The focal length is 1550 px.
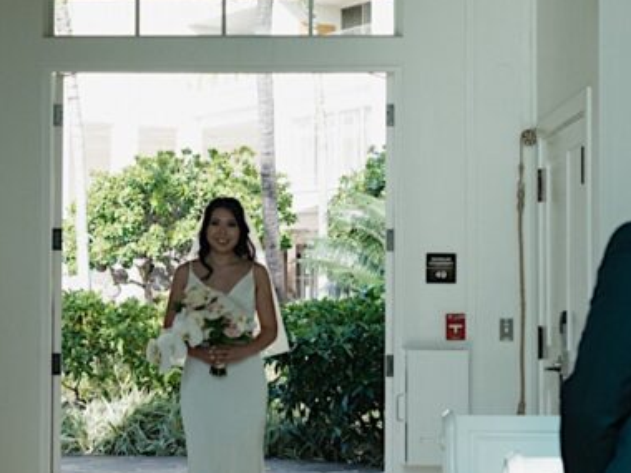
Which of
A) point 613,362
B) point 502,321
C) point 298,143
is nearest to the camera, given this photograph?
point 613,362

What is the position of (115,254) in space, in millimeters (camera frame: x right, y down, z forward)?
(-2168, 198, 16683)

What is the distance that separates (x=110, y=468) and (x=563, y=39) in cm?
639

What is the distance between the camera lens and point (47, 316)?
8.52m

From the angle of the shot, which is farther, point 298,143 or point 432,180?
point 298,143

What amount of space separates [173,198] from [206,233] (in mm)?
9437

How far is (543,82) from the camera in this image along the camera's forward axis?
8269 millimetres

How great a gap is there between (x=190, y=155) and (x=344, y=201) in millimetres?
2077

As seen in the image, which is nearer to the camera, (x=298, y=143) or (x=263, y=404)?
(x=263, y=404)

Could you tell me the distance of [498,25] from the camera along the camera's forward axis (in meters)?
8.54

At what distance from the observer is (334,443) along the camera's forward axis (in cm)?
1305

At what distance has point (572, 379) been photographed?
2779mm

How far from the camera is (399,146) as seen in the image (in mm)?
8515

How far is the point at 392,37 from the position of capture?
855cm

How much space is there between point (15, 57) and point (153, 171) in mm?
8156

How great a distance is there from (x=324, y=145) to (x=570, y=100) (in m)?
11.6

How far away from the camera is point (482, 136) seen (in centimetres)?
852

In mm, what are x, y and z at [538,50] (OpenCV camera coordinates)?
(1209, -1009, 8441)

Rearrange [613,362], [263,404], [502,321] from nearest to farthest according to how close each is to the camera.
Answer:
[613,362] < [263,404] < [502,321]

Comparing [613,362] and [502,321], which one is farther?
[502,321]

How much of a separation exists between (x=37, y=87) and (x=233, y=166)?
8536mm

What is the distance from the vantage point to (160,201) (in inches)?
658

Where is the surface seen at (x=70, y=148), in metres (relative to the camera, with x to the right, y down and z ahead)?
(-3.04, -1.09, 19.09)
